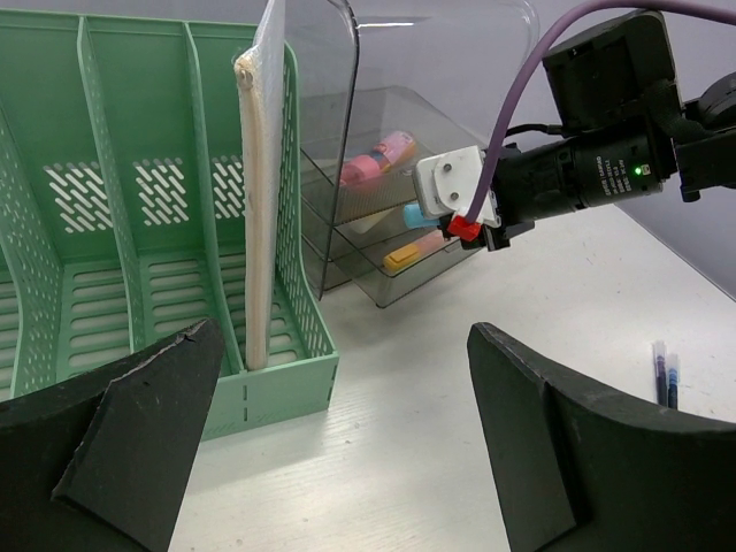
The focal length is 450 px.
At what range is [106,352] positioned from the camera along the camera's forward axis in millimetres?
452

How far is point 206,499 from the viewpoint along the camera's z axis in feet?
1.22

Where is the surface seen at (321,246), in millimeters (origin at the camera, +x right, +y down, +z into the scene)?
(-43, -38, 510)

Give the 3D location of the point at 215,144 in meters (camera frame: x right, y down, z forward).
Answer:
(-0.157, -0.148, 0.490)

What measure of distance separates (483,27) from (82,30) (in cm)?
35.6

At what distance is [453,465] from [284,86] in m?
0.38

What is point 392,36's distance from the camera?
0.38 m

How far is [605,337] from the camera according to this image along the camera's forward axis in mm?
587

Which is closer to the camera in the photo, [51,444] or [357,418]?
[51,444]

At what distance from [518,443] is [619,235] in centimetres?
80.0

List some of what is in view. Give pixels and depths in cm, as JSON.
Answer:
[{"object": "rack", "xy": [150, 230], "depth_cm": 52.8}]

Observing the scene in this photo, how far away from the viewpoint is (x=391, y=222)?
553 millimetres

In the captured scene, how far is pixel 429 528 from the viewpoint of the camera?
1.261 feet

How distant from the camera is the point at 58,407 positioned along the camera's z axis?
77 mm

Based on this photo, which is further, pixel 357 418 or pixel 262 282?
pixel 357 418

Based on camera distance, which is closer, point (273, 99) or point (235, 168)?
point (273, 99)

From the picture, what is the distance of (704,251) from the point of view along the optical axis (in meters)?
0.79

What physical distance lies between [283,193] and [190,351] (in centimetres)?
36.2
